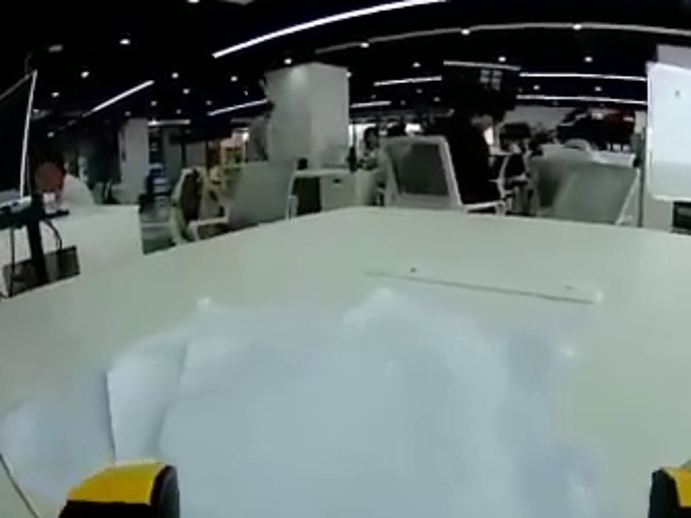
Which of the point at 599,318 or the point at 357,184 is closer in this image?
the point at 599,318

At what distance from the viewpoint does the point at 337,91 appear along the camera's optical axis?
5.42 m

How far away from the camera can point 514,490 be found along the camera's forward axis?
0.575ft

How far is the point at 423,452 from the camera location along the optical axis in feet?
0.70

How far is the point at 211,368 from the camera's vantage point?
325mm

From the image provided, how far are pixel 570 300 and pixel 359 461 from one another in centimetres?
33.2

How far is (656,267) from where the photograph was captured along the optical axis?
535 millimetres

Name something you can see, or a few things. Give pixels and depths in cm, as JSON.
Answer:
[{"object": "papers", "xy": [341, 469], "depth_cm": 20.4}]

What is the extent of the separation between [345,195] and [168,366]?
3.58m

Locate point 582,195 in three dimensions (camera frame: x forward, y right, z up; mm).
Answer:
(1178, 717, 206)

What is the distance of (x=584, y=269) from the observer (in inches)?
21.30

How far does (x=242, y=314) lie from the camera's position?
0.44 metres

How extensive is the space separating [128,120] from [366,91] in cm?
319.2

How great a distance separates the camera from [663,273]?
1.645 feet

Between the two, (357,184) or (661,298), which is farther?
(357,184)

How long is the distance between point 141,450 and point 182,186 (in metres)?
2.58

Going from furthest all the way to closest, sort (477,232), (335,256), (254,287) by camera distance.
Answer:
(477,232), (335,256), (254,287)

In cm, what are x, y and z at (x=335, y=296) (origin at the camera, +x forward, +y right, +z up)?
(48.8, -1.2, -4.2)
